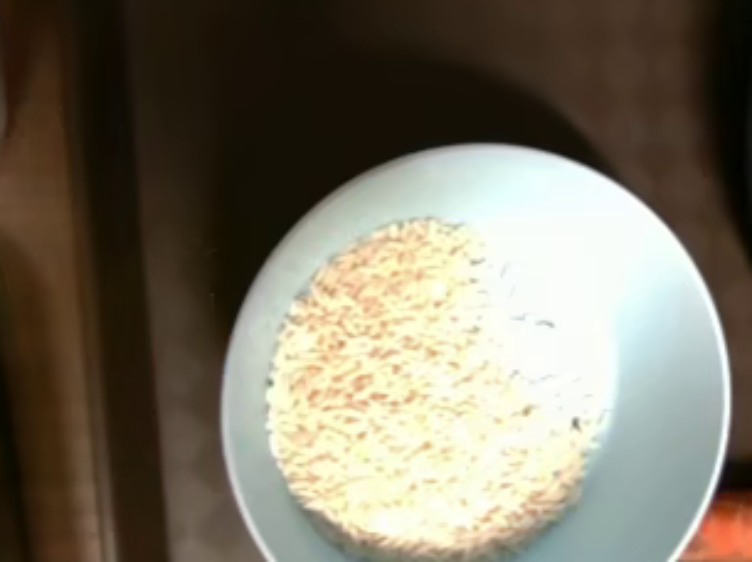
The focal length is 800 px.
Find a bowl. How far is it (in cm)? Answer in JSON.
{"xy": [568, 225], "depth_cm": 21.1}
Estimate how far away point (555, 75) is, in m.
0.232
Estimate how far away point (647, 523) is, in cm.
20.0
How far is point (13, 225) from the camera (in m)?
0.202
